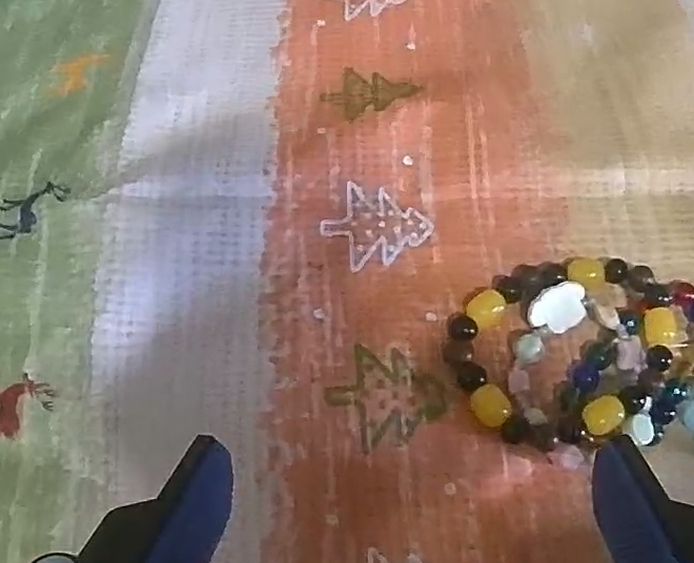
**Question:** What depth would a depth sensor at the camera report for the surface at (257,513)? Don't use digits.
**Answer:** eight inches

**Question:** Given the surface at (604,380) and the surface at (36,30), return the one closer to the camera.
**Answer:** the surface at (604,380)

**Question:** Camera-to-surface at (552,78) range? Don't use digits.
**Answer:** eleven inches

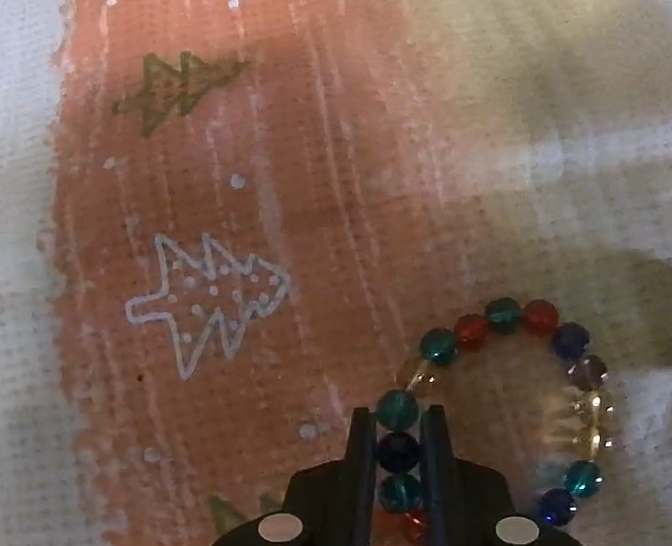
**Question:** What depth would a depth sensor at the camera report for the surface at (176,218)? Don't use digits.
**Answer:** six inches

**Question:** Given the surface at (284,135) and the surface at (513,483), return the one closer to the camera.
**Answer:** the surface at (513,483)

**Question:** Camera-to-surface at (94,382) range? Don't use digits.
**Answer:** five inches

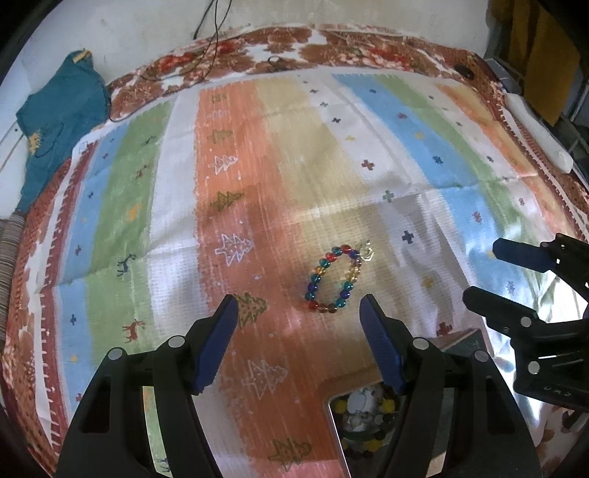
**Question:** What depth would a depth sensor at the camera report for the surface at (125,199)? Don't use digits.
**Answer:** ten inches

**Question:** Given the surface at (246,124) and the surface at (359,231), return the one closer to the camera.
**Answer:** the surface at (359,231)

**Question:** Camera-to-surface at (346,79) range? Don't use digits.
**Answer:** seventeen inches

